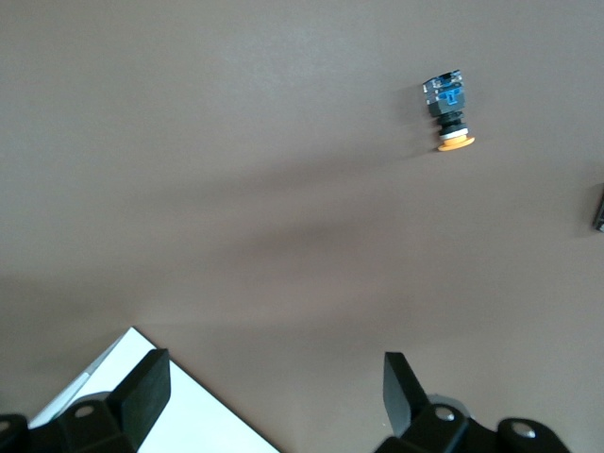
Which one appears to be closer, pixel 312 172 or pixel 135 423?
pixel 135 423

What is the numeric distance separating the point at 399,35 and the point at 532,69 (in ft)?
0.52

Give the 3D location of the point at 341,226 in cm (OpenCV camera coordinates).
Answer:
(4.7, -0.2, 46.5)

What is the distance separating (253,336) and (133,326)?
16.8 cm

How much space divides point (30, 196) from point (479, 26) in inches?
22.23

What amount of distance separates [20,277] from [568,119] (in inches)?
28.35

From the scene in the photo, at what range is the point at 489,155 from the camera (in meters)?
0.44

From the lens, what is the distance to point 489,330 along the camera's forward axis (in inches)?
20.28

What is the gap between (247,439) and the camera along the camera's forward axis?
53.4 centimetres

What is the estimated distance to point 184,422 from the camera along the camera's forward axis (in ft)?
1.52

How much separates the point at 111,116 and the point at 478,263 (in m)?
0.49

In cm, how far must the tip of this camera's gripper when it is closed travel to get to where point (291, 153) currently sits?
31.0

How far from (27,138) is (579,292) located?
73.6 cm

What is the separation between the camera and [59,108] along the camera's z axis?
41.7cm

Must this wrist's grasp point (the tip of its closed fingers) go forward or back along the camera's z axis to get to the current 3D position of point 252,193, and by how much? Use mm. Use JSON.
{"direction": "forward", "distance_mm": 287}

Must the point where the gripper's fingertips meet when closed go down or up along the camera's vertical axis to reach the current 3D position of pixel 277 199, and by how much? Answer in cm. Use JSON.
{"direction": "up", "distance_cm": 9.5}

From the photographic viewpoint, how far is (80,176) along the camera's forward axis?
0.44 meters

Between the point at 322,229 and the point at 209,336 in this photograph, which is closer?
the point at 322,229

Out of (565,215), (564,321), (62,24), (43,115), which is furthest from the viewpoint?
(564,321)

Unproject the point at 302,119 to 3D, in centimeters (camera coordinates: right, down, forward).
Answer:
(-0.2, -12.6, 42.4)

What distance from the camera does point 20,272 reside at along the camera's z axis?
1.574ft

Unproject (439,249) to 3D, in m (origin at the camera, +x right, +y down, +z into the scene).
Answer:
(0.176, 0.028, 0.476)

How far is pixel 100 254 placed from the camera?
0.47 meters

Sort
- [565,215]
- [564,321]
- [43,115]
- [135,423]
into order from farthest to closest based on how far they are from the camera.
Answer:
[564,321], [565,215], [43,115], [135,423]

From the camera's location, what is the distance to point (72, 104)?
1.365 ft

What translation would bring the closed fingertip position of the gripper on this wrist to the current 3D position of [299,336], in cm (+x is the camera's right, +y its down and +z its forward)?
(0.4, 9.3, 35.1)
